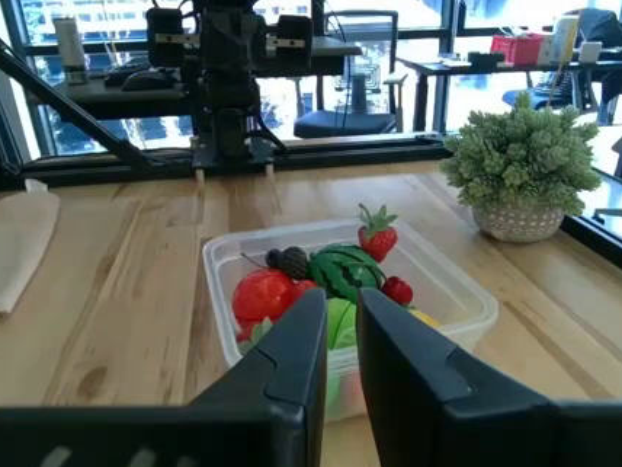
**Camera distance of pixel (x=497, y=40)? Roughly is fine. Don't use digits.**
eight feet

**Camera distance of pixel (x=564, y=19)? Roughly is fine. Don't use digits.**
eight feet

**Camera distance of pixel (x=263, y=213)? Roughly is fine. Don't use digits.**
two feet

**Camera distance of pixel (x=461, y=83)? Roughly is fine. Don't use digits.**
ten feet

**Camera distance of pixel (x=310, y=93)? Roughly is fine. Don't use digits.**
nine feet

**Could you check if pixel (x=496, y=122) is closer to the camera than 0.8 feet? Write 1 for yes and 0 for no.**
0

